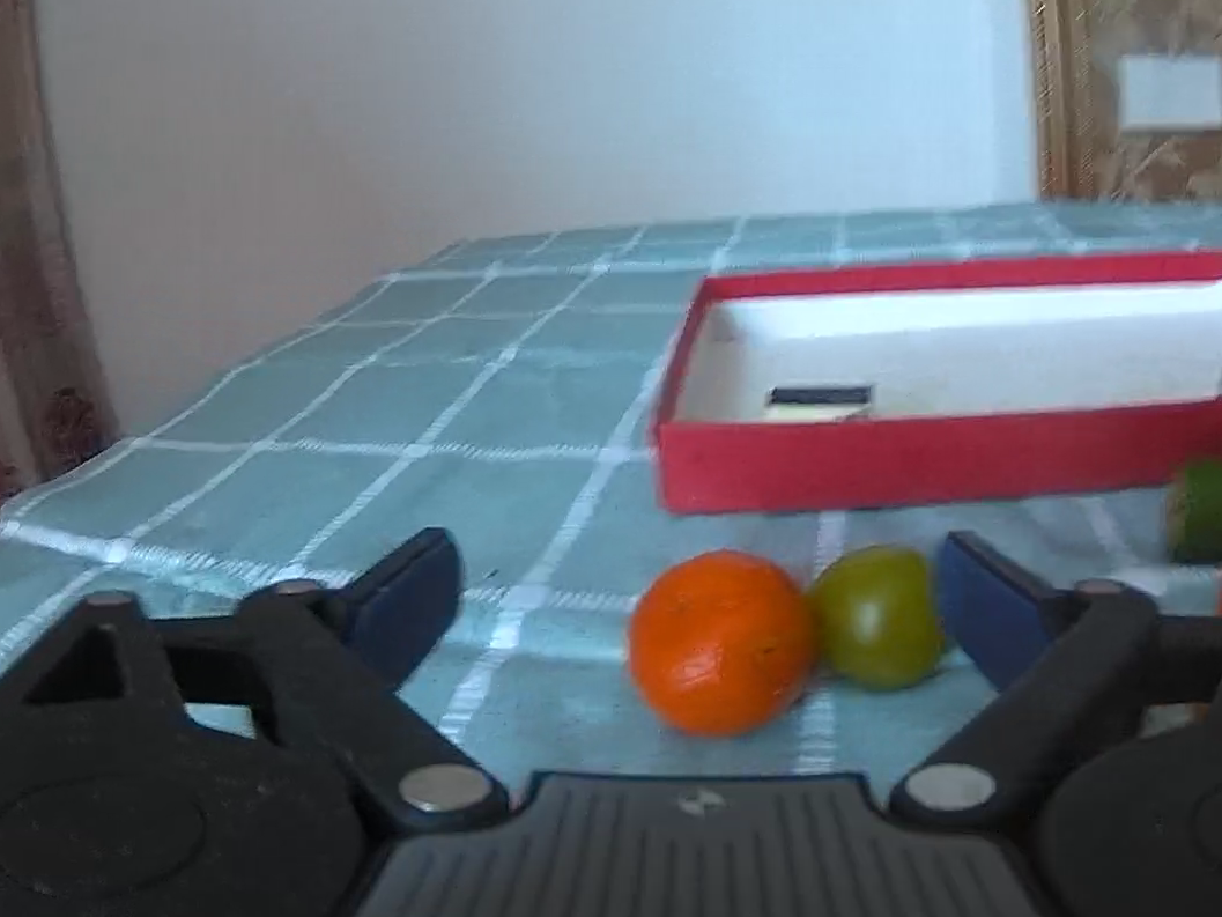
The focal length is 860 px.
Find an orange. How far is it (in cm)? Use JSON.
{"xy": [719, 640], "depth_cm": 17.7}
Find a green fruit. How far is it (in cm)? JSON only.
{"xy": [873, 603], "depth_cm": 18.8}
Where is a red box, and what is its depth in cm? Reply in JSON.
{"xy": [738, 463], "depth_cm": 27.6}
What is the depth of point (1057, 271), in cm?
43.0
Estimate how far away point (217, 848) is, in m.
0.047
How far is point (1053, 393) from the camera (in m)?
0.348
